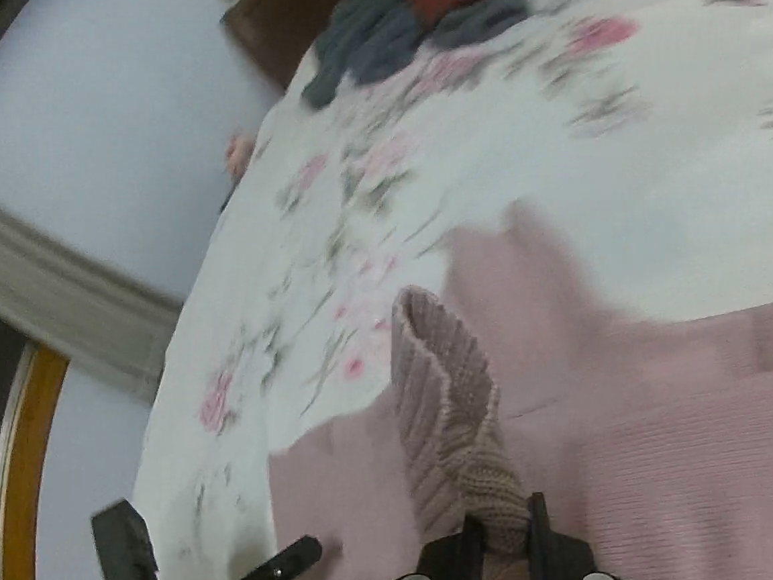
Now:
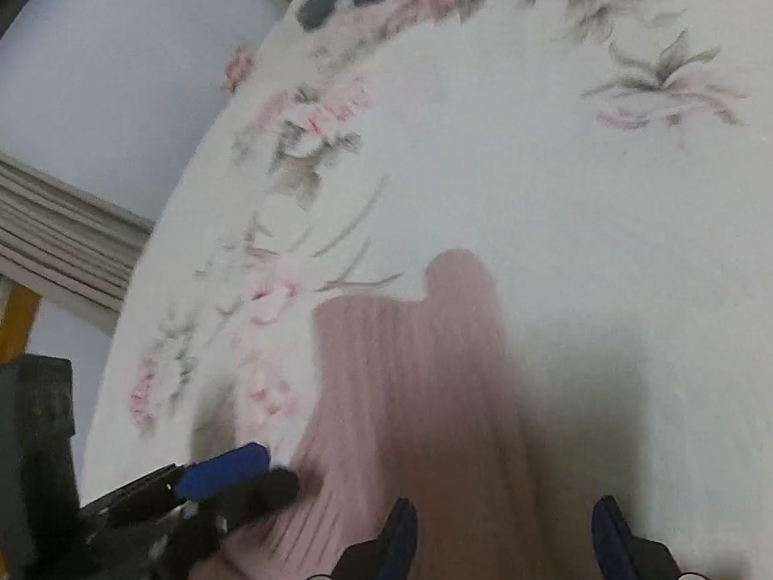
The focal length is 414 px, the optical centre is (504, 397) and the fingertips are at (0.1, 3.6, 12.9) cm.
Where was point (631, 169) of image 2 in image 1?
[600, 153]
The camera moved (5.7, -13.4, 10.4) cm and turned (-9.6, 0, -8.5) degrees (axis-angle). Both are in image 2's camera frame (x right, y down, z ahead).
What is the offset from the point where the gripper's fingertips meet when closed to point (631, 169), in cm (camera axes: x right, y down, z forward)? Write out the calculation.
In image 1: (600, 153)
Lens distortion: too large to triangulate
Depth by eye ≈ 14.2 cm
Right of the camera ≈ 5.1 cm
Down from the camera ≈ -9.2 cm
From the fingertips = (right, down, depth) − fingertips = (5.1, -9.2, 14.2) − (0.1, 3.6, 12.9) = (5.0, -12.8, 1.3) cm
Would closing now pinch that exact spot? no
